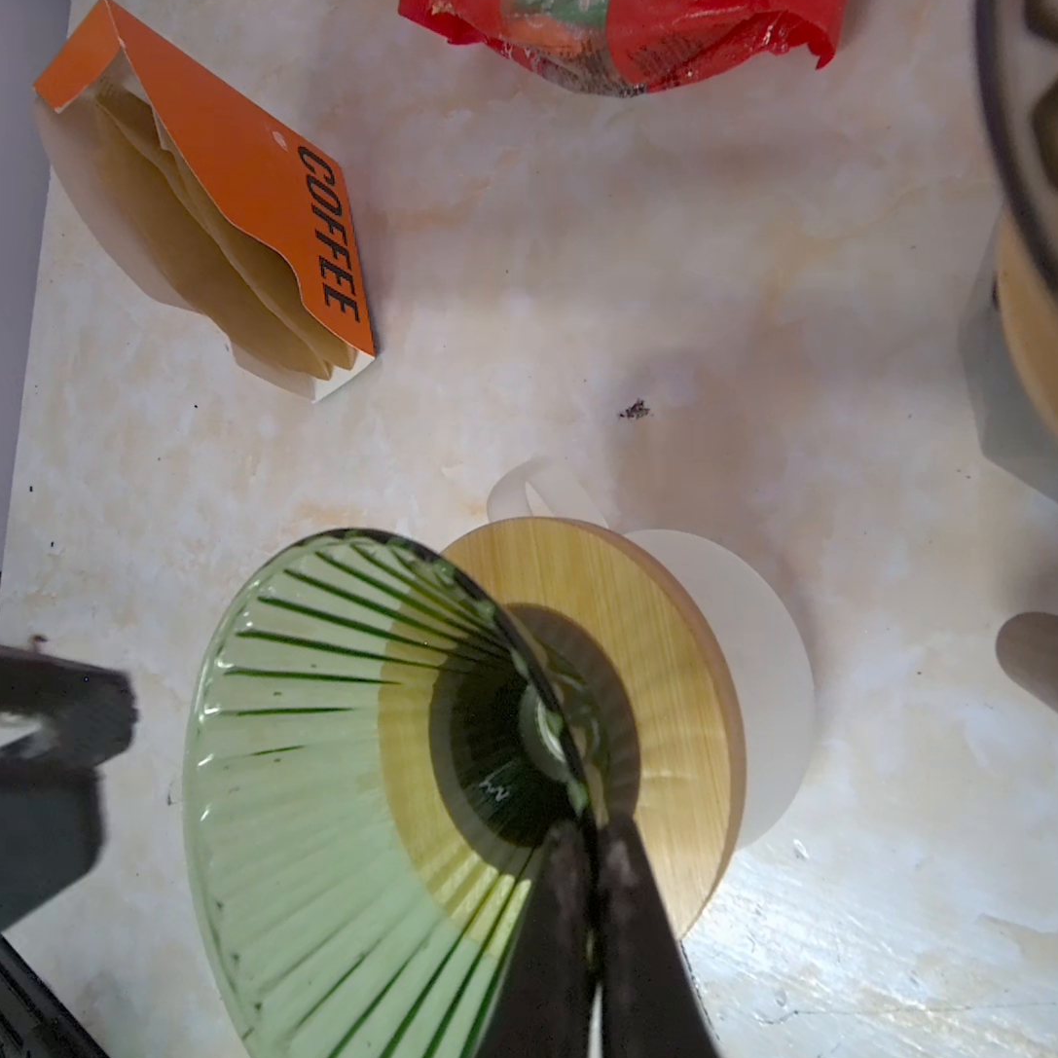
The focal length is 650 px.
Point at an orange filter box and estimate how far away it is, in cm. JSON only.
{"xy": [206, 197], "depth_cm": 26.9}
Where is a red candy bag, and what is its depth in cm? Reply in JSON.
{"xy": [622, 10], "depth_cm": 21.8}
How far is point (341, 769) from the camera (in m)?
0.149
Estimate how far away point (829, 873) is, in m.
0.212
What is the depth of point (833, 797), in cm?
21.2
